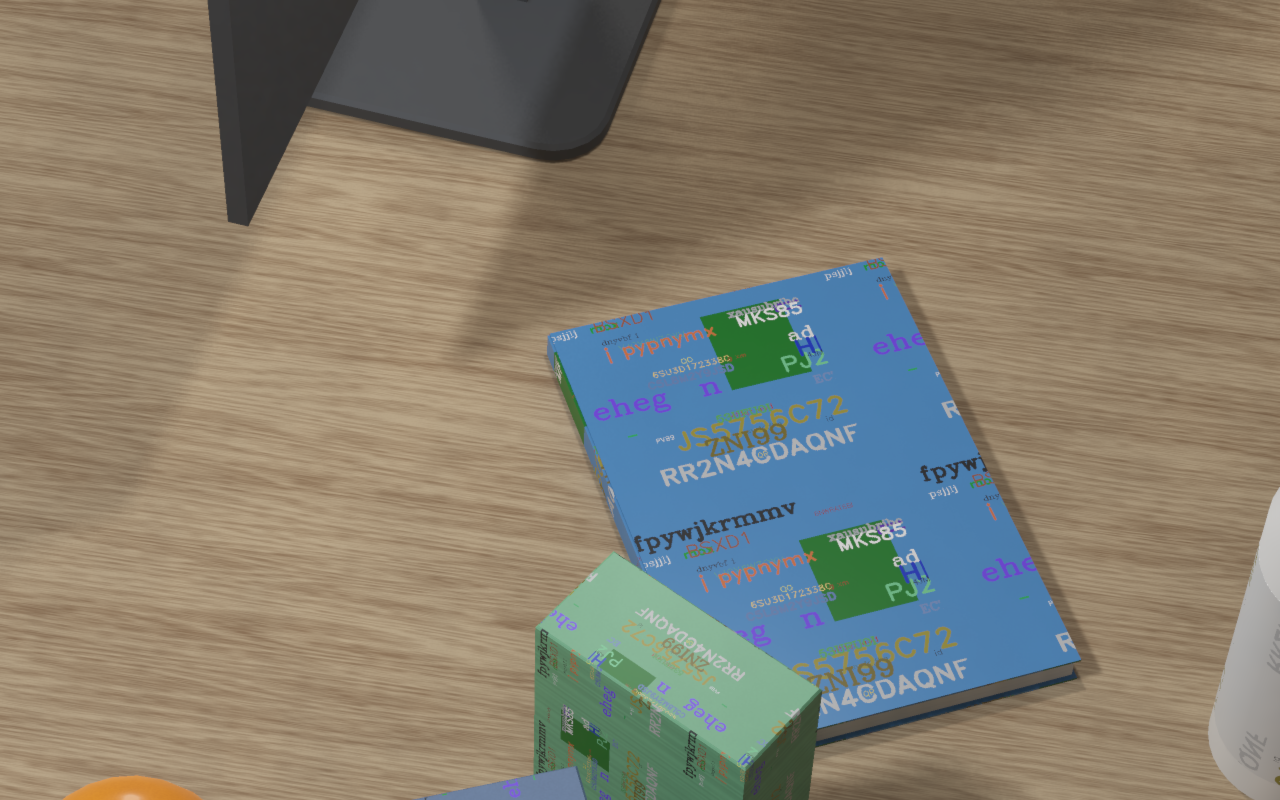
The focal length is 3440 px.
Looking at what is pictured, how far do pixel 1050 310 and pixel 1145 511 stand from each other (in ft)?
0.357

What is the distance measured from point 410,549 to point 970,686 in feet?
0.739

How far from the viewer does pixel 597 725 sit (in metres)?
1.122

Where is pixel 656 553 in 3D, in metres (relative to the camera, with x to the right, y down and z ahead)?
(0.006, 0.059, 1.332)

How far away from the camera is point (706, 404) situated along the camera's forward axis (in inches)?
54.31

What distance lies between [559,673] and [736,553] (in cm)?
22.7

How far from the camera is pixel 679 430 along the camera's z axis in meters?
1.371

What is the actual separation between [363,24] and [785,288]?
23.7cm

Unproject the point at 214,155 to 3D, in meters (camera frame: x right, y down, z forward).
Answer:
(-0.182, -0.105, 1.475)

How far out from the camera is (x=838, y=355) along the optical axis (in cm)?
139.8

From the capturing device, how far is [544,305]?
4.683ft

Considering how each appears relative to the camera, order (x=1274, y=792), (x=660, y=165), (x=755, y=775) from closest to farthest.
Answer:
(x=755, y=775)
(x=1274, y=792)
(x=660, y=165)

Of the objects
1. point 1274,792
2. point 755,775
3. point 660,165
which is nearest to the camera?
point 755,775

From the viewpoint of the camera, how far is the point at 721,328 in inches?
55.32

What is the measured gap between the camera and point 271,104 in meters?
1.264

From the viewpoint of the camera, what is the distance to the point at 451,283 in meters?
1.433

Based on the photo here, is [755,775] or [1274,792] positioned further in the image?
[1274,792]

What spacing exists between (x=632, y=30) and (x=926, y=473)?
0.898 feet

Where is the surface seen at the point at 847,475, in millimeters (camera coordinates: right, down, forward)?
(82, 30, 1359)

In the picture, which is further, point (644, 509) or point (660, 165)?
point (660, 165)

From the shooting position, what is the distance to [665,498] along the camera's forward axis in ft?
4.425

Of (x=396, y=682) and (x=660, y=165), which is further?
(x=660, y=165)

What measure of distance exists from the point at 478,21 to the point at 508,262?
134 mm
